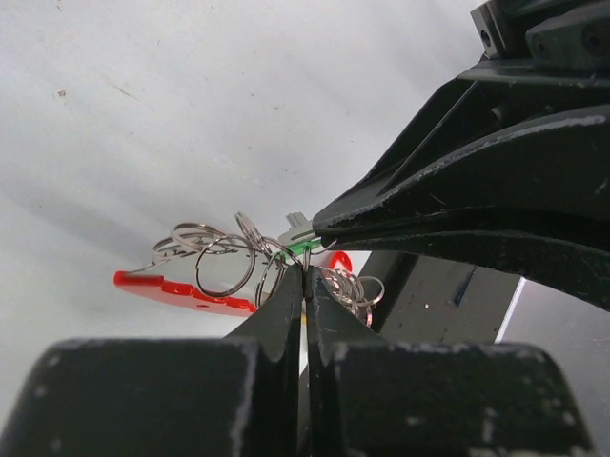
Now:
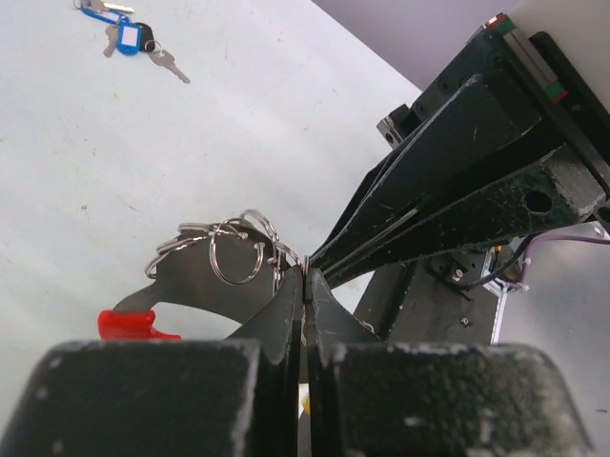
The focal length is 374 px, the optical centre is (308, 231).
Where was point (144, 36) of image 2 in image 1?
out of view
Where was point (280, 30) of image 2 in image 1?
out of view
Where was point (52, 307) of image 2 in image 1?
[50, 224]
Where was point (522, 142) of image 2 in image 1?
moved
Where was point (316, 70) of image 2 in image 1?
out of view
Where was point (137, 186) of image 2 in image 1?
[127, 59]
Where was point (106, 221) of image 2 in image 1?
[94, 112]
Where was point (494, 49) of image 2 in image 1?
moved
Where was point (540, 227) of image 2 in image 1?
moved
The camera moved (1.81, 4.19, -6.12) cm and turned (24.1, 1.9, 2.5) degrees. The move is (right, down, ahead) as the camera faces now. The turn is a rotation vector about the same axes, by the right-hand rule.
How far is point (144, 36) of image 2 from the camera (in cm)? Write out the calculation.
Same point in image 1: out of view, so can't triangulate
Depth by eye ≈ 42.0 cm
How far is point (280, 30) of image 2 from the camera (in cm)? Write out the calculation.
Same point in image 1: out of view, so can't triangulate
Depth by eye ≈ 54.6 cm
